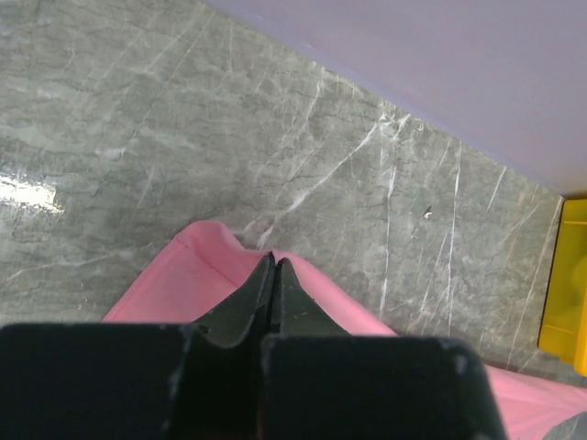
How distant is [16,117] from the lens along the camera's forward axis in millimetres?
204

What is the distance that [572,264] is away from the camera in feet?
1.59

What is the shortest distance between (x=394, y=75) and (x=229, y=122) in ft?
0.50

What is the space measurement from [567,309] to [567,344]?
0.04m

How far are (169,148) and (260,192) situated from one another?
7.4 cm

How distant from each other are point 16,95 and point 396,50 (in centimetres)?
25.8

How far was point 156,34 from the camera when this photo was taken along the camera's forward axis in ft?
0.78

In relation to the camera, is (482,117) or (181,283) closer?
(181,283)

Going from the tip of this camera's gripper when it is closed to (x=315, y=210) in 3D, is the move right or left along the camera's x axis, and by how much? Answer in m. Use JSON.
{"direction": "right", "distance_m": 0.026}

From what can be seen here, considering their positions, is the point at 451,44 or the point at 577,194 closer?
the point at 451,44

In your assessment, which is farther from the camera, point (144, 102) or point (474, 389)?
point (144, 102)

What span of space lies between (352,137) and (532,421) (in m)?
0.46

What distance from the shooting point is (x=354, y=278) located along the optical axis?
33.4 cm

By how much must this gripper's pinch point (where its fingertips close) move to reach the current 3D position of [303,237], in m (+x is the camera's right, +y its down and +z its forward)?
(0.015, -0.005, 0.155)

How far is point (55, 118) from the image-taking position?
0.701 feet

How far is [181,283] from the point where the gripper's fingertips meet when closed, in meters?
0.13

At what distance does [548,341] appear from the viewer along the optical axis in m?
0.49

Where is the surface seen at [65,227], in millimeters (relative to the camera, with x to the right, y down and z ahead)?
(-140, 3, 219)

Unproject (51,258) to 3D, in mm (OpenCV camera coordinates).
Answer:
(-146, 22, 216)

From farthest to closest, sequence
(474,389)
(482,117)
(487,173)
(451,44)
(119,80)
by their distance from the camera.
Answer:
(487,173) → (482,117) → (451,44) → (119,80) → (474,389)

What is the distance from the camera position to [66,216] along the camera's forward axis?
8.62 inches

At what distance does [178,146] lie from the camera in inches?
9.83

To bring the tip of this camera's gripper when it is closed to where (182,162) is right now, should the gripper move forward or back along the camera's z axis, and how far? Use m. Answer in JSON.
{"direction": "forward", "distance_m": 0.103}

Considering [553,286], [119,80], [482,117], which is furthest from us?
[553,286]

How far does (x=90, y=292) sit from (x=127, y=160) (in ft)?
0.29

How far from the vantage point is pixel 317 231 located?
31.1 centimetres

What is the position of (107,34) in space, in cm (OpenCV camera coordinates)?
(-11.7, -11.9, 22.5)
